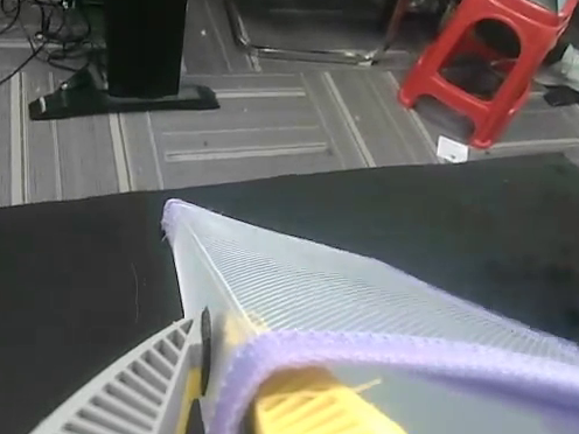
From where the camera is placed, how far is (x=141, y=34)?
116.3cm

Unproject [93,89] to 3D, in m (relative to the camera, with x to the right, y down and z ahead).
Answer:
(-0.477, -0.312, 1.283)

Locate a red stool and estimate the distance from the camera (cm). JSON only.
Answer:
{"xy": [488, 49], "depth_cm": 161.4}

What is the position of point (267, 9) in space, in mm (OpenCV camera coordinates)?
(-68, -640, 1656)

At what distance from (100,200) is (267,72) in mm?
1228

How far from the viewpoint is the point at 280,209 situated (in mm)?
393

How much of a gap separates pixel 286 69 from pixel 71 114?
62.2 cm

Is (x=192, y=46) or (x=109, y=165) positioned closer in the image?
(x=109, y=165)

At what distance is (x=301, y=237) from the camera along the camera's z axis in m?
0.384

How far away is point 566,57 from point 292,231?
68.78 inches

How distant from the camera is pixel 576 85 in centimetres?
184.9

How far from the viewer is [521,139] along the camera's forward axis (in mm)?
1670

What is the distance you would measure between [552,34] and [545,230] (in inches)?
43.70

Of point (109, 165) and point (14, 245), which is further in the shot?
point (109, 165)

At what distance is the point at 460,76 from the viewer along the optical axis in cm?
162.4

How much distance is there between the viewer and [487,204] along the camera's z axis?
0.454m

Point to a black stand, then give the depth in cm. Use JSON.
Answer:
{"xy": [144, 25], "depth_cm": 114.4}

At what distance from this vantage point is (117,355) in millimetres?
305

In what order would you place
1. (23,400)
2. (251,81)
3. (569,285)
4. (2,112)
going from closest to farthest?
1. (23,400)
2. (569,285)
3. (2,112)
4. (251,81)

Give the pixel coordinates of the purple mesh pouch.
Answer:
(371,306)
